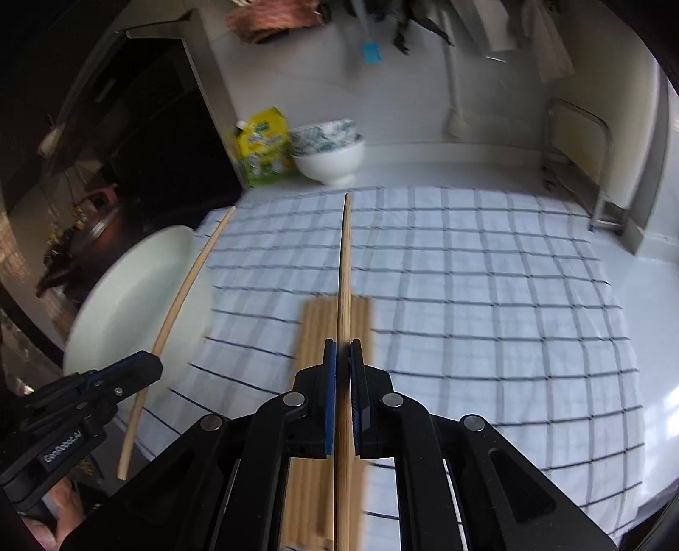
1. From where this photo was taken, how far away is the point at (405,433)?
About 62 mm.
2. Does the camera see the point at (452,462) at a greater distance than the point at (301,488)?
No.
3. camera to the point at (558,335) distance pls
I'd say 181 mm.
